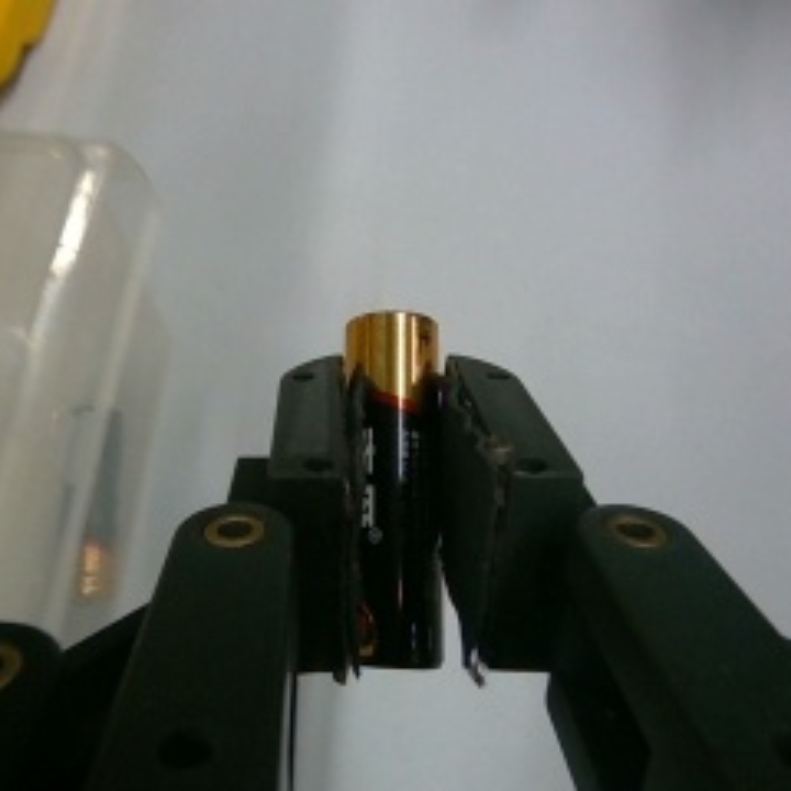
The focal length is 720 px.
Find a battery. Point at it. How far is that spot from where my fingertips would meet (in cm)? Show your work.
Where the fingertips would meet: at (386, 443), depth: about 11.4 cm
Battery: at (390, 337), depth: about 9.7 cm
Forward = object depth - fingertip depth = 9.7 - 11.4 = -1.7 cm
Right of the fingertips: about -0.1 cm
Down from the fingertips: about -1.5 cm
Total distance = sqrt(forward^2 + right^2 + down^2) = sqrt((-1.7)^2 + (-0.1)^2 + (-1.5)^2) = 2.3 cm
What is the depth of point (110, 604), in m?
0.201
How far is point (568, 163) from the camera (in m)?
0.245
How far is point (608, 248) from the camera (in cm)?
23.2
